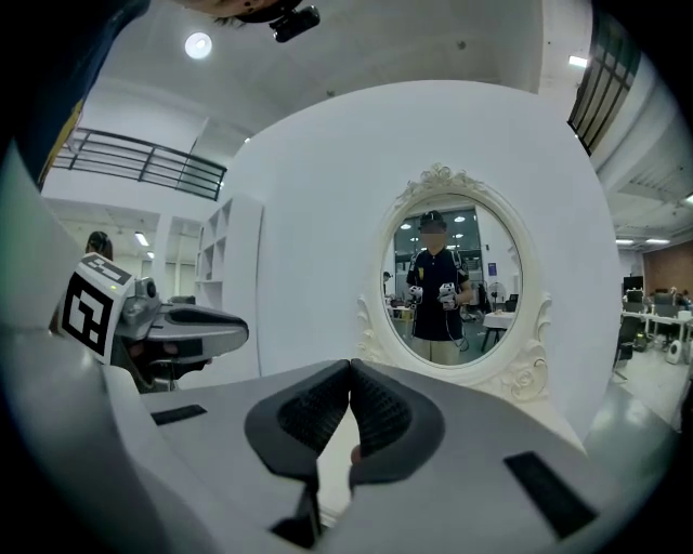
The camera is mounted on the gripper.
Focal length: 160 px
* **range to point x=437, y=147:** 48.2cm.
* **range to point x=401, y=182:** 55.8cm.
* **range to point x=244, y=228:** 108.5cm.
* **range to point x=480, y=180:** 38.9cm.
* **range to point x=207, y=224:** 122.9cm.
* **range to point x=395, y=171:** 57.2cm.
